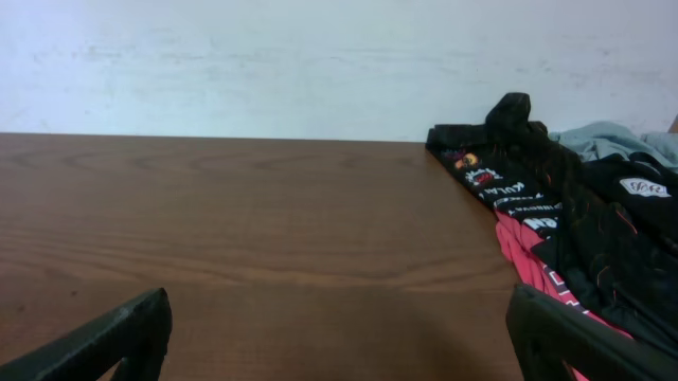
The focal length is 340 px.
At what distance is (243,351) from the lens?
0.263 m

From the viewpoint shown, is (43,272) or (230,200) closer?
(43,272)

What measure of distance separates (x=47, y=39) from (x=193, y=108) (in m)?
0.239

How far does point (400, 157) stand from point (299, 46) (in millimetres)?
237

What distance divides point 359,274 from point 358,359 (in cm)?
8.9

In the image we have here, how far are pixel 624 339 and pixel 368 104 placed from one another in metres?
0.538

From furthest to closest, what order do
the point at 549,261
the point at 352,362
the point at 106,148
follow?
the point at 106,148 → the point at 549,261 → the point at 352,362

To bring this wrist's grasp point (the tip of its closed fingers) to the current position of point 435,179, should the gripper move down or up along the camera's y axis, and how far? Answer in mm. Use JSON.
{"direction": "up", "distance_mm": 49}

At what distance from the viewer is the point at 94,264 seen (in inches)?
13.38

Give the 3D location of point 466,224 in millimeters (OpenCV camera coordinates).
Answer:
(156, 43, 409)

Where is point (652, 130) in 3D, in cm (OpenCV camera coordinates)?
(53.7, -9.9, 57.8)

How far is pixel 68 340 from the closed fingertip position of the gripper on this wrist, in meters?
0.059

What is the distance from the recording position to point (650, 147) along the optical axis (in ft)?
1.629

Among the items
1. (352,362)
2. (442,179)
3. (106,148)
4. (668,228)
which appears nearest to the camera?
(352,362)

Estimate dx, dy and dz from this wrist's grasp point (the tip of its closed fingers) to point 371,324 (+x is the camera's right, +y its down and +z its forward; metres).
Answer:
(0.030, 0.078, 0.192)

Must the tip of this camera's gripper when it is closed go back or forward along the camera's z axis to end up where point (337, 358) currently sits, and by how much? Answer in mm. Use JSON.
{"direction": "forward", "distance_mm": 165}

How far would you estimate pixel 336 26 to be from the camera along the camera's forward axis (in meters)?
0.515

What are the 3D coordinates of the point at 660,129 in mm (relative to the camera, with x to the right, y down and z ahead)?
(551, -101, 578)

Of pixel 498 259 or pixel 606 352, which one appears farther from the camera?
pixel 498 259

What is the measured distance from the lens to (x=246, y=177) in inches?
19.54

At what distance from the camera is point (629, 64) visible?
530 mm

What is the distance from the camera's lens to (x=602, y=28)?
507 millimetres

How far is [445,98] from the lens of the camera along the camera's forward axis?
56.6 cm

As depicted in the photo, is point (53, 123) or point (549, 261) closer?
point (549, 261)

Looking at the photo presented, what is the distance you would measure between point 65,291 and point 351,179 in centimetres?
34.4

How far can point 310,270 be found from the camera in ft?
1.112

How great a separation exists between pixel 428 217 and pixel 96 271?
360mm
